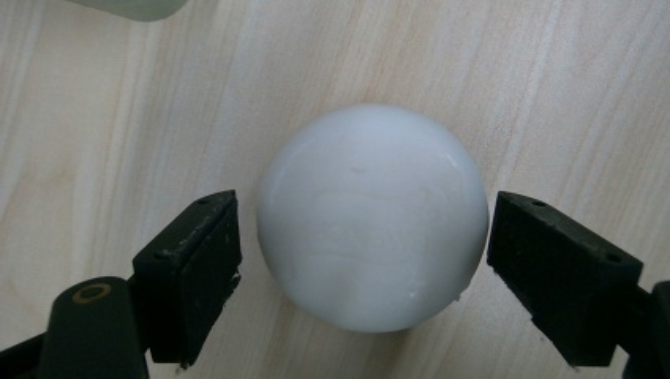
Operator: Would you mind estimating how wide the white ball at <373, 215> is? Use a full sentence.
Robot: The white ball at <373, 215> has a width of 0.062 m.
